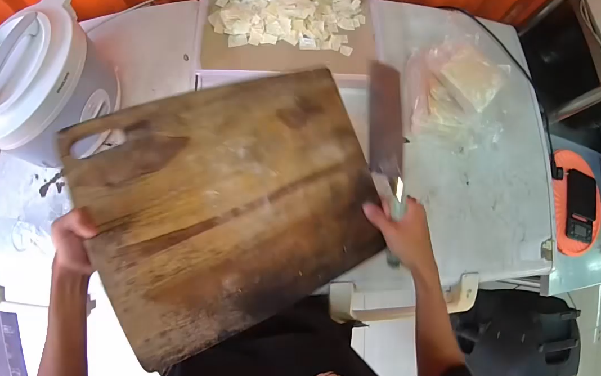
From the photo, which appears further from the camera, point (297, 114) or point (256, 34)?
point (256, 34)

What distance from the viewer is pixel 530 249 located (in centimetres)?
64.0

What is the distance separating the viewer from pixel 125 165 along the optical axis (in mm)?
346

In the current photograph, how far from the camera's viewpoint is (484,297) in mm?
1105

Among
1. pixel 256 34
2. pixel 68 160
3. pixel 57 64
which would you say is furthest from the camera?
pixel 256 34

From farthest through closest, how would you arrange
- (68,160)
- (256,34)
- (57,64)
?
(256,34), (57,64), (68,160)

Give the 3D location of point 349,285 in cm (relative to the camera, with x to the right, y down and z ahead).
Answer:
(9.0, 17.3, 60.4)

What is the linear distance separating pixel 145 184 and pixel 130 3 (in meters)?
0.686

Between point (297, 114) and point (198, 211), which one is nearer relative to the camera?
point (198, 211)

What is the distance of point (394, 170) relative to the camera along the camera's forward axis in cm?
46.8

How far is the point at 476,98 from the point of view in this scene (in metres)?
0.538

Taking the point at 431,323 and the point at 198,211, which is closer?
the point at 198,211

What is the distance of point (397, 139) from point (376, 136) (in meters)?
0.039

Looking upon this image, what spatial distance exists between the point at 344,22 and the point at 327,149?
367 millimetres

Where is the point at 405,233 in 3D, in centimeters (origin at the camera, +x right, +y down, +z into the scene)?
(14.6, 6.1, 46.1)

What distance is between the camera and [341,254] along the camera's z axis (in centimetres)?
47.1

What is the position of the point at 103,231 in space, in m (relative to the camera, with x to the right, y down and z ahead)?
(-0.209, 0.043, 0.324)

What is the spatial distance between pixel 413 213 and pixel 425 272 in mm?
84

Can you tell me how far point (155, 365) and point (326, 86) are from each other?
1.430 ft

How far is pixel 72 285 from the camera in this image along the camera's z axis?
32.6 centimetres

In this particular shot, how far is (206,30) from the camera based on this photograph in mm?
656

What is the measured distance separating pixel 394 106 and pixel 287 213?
0.201 metres

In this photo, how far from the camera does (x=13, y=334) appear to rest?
1.274 metres
